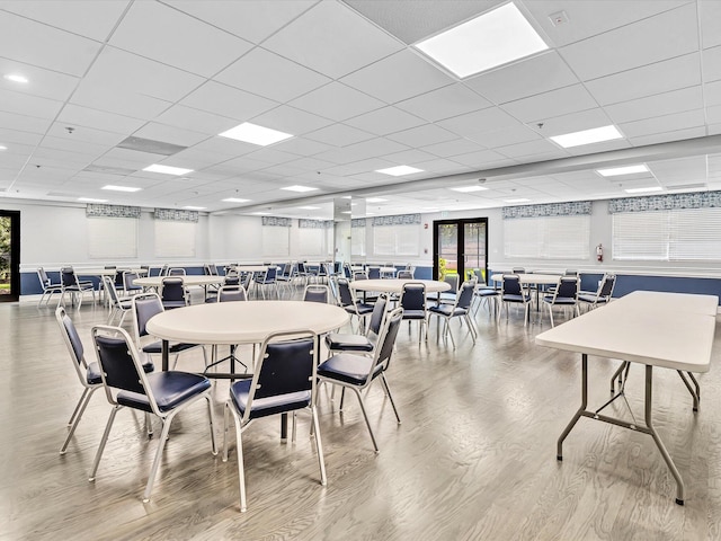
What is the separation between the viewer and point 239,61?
272cm

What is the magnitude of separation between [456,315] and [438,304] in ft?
1.63

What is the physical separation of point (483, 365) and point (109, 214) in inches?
437

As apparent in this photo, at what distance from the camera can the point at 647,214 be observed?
29.2 feet

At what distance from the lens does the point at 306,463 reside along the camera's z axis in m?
2.20

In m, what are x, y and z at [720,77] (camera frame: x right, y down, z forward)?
(2.72, -1.46, 2.91)

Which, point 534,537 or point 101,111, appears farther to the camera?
point 101,111

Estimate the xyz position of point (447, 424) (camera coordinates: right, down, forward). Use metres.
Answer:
(0.61, 1.08, 2.71)

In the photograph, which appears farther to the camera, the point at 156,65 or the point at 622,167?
the point at 622,167

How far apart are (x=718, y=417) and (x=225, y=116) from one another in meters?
4.85

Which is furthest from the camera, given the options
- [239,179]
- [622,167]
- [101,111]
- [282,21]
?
[239,179]

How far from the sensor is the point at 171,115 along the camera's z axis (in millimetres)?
3811

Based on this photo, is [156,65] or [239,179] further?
[239,179]

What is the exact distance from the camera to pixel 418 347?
495 cm

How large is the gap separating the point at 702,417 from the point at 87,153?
7.19 m

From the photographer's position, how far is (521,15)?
220 centimetres

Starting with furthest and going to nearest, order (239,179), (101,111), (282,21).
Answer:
(239,179), (101,111), (282,21)

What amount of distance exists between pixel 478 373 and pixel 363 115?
2804 mm

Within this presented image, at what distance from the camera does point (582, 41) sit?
2436 millimetres

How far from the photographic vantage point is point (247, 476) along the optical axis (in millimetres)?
2061

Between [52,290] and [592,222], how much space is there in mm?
12711

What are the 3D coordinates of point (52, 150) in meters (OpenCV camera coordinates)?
(-4.05, -1.58, 5.07)

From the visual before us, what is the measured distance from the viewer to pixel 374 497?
189 centimetres
